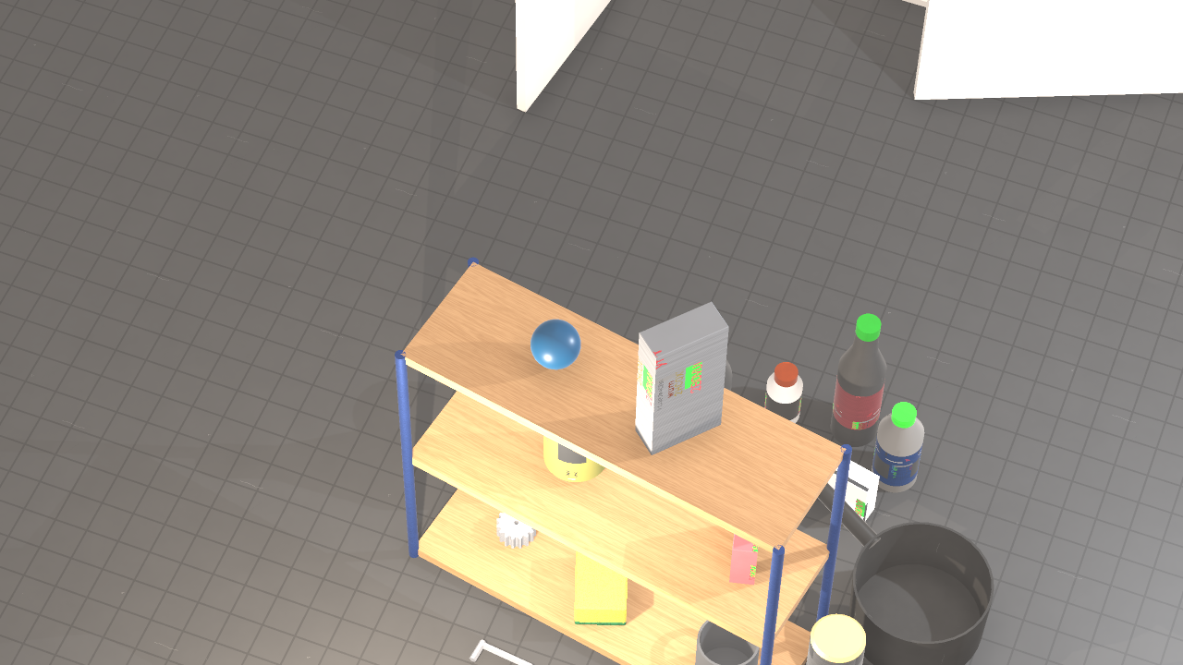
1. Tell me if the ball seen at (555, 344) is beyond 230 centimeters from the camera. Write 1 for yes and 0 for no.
1
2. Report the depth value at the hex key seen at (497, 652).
382 centimeters
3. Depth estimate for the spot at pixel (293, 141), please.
428 centimeters
